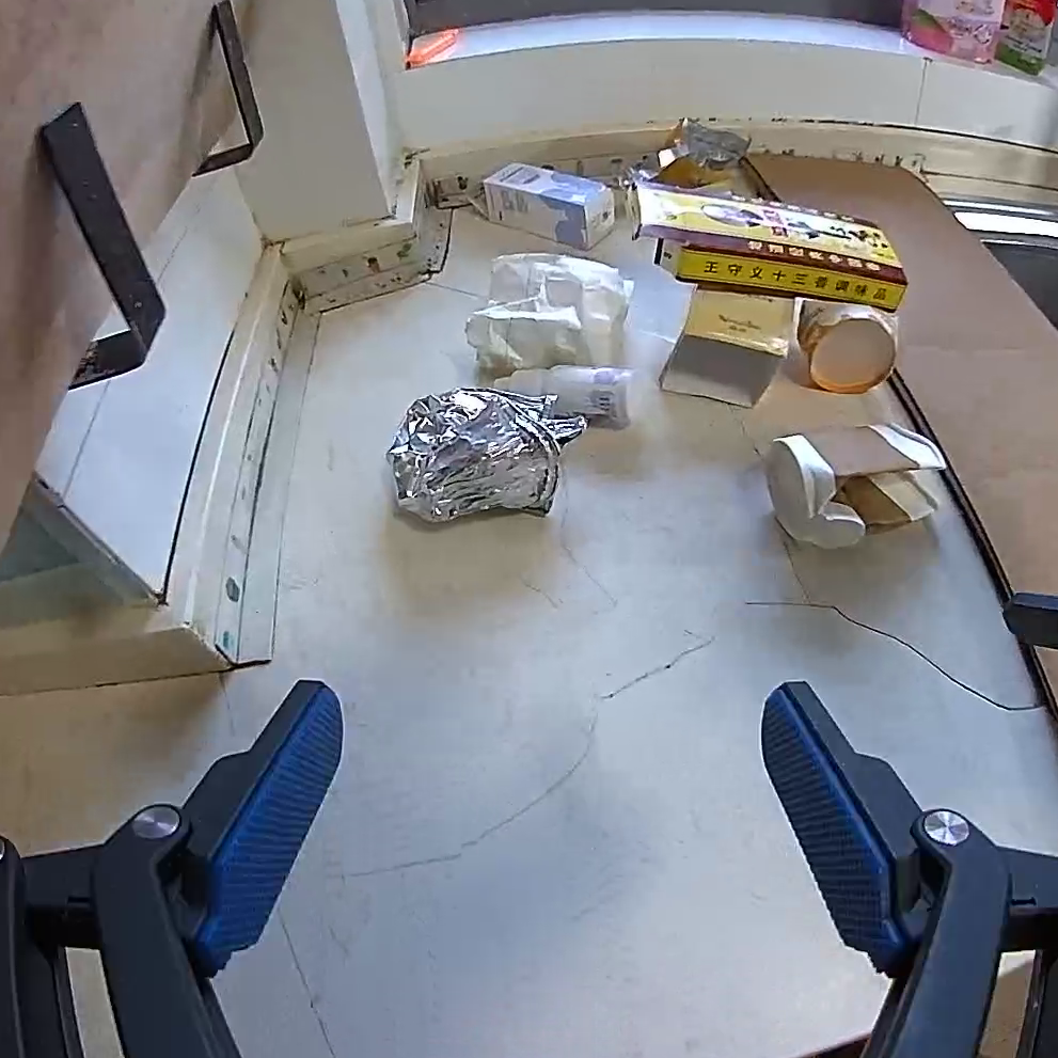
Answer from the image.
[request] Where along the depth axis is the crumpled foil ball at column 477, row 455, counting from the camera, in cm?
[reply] 27 centimeters
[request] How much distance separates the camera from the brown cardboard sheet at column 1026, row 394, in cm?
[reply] 30 centimeters
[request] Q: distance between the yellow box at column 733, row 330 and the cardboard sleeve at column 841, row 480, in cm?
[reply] 9 centimeters
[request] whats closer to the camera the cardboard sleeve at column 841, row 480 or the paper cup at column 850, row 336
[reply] The cardboard sleeve
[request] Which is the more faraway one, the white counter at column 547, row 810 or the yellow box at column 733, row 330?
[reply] The yellow box
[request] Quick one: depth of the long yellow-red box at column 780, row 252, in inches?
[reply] 11 inches
